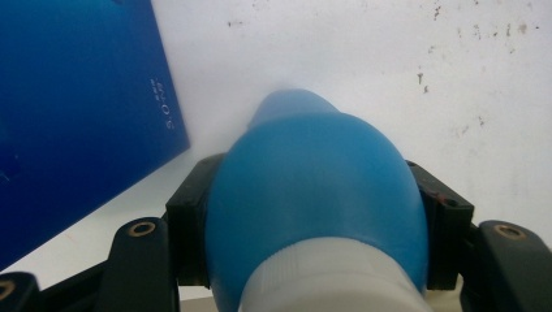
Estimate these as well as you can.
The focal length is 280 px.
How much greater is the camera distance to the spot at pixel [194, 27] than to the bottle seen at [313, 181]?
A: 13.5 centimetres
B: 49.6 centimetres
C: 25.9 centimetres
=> A
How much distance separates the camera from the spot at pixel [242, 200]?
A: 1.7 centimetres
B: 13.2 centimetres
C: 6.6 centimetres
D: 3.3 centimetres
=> C
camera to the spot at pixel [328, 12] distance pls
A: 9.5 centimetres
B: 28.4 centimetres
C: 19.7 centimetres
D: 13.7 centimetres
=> C
